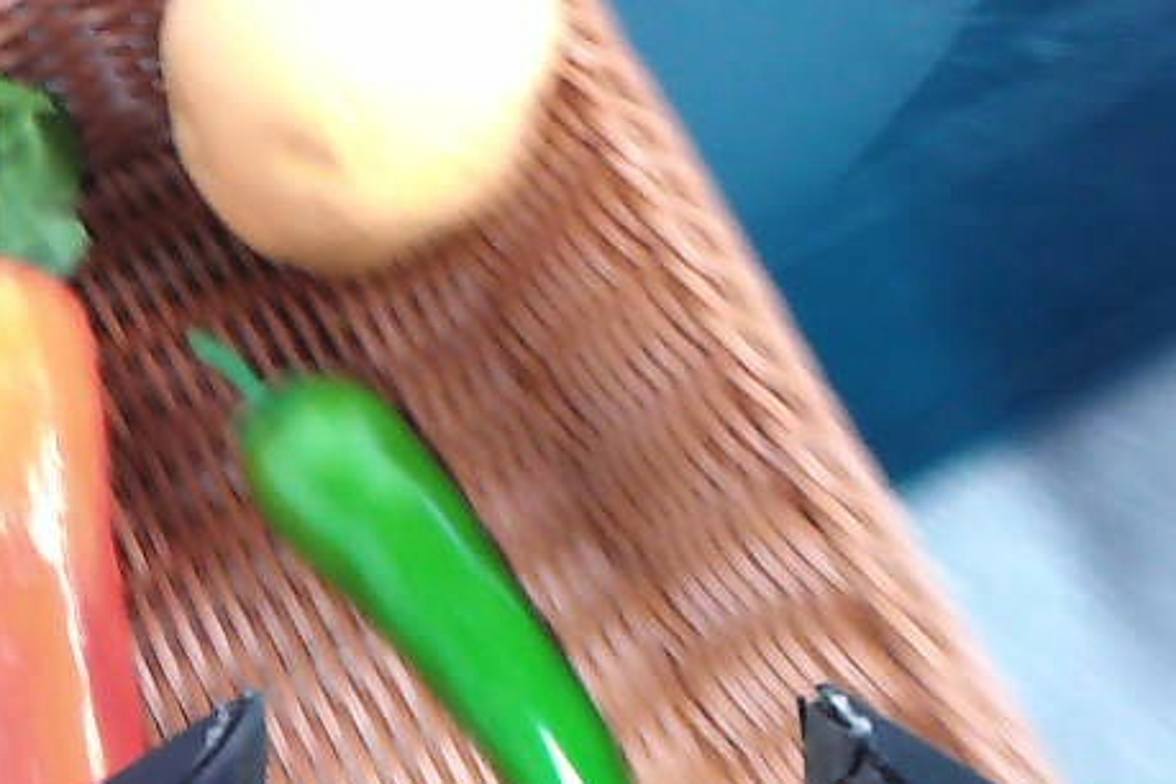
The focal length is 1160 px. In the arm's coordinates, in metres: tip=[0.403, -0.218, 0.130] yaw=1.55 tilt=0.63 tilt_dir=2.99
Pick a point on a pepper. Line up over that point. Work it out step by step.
Pepper: at (472, 623)
Spot straight below the gripper: (497, 760)
Gap right in the image ~ -0.005 m
Gap up in the image ~ 0.025 m
Image right, in the arm's axes = (cos(yaw), sin(yaw)) = (cos(1.55), sin(1.55)) = (0.021, 1.000)
Image up, in the arm's axes = (-sin(yaw), cos(yaw)) = (-1.000, 0.021)
Move = gap right * image right + gap up * image up = -0.005 * (0.021, 1.000) + 0.025 * (-1.000, 0.021) = (-0.025, -0.004) m
Goal = tip + move = (0.403, -0.218) + (-0.025, -0.004) = (0.378, -0.222) m
Distance to move = sqrt((-0.025)**2 + (-0.004)**2) = 0.025 m
Already lined up (within 0.02 m)? 0.025 >= 0.02, so no
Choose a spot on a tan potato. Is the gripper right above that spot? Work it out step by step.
Tan potato: at (362, 60)
Spot straight below the gripper: (497, 760)
Gap right in the image ~ -0.025 m
Gap up in the image ~ 0.109 m
Image right, in the arm's axes = (cos(yaw), sin(yaw)) = (cos(1.55), sin(1.55)) = (0.021, 1.000)
Image up, in the arm's axes = (-sin(yaw), cos(yaw)) = (-1.000, 0.021)
Move = gap right * image right + gap up * image up = -0.025 * (0.021, 1.000) + 0.109 * (-1.000, 0.021) = (-0.110, -0.023) m
Goal = tip + move = (0.403, -0.218) + (-0.110, -0.023) = (0.293, -0.241) m
Distance to move = sqrt((-0.110)**2 + (-0.023)**2) = 0.112 m
Lined up (within 0.02 m)? 0.112 >= 0.02, so no
